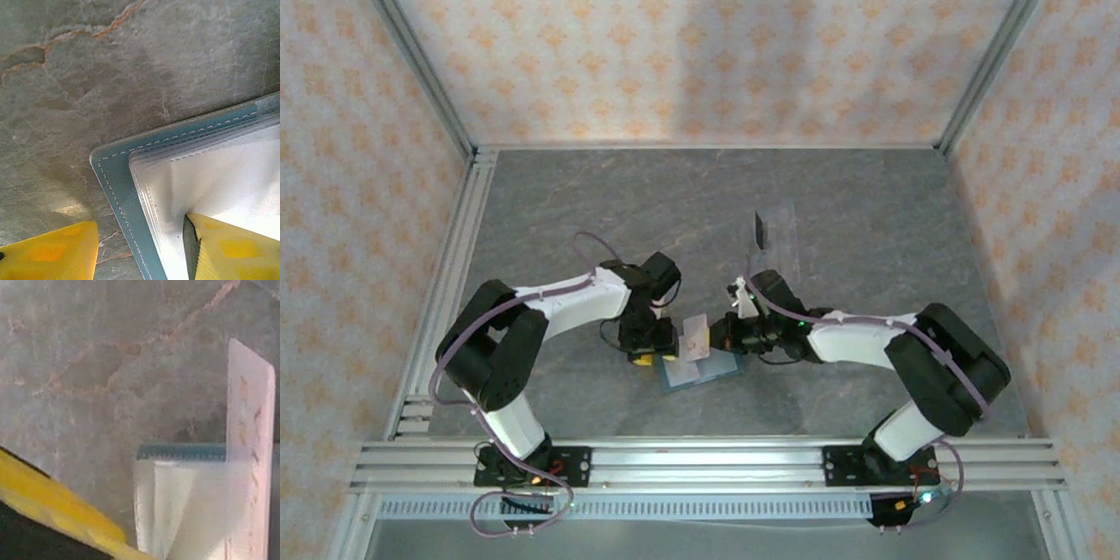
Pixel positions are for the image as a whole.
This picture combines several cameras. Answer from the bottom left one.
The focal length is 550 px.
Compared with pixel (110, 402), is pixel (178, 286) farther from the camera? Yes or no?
No.

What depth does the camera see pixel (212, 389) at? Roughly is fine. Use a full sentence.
From the look of it, pixel (212, 389) is 160 millimeters from the camera.

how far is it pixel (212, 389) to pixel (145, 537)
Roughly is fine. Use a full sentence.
The segment joining pixel (212, 389) and pixel (145, 537) has a length of 53 millimeters.

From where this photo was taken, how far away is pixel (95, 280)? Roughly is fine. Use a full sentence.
Pixel (95, 280) appears at a camera distance of 221 millimeters.

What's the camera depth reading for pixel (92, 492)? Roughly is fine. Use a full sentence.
In camera coordinates, pixel (92, 492) has a depth of 227 millimeters.

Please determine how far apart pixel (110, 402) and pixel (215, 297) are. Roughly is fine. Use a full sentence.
The direct distance between pixel (110, 402) and pixel (215, 297) works out to 68 millimeters.

